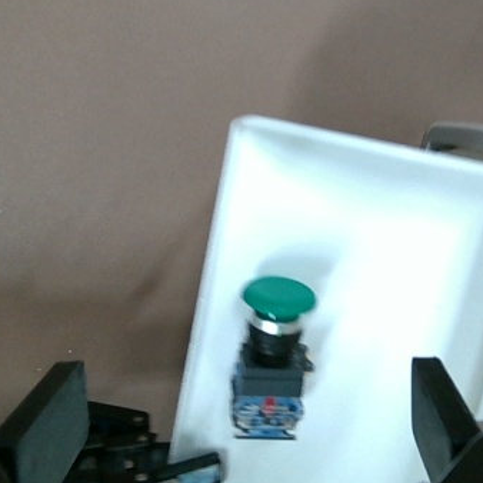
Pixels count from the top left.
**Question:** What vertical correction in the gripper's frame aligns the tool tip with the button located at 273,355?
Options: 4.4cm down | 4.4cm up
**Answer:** 4.4cm down

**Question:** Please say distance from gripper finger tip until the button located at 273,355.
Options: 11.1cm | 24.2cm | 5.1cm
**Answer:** 11.1cm

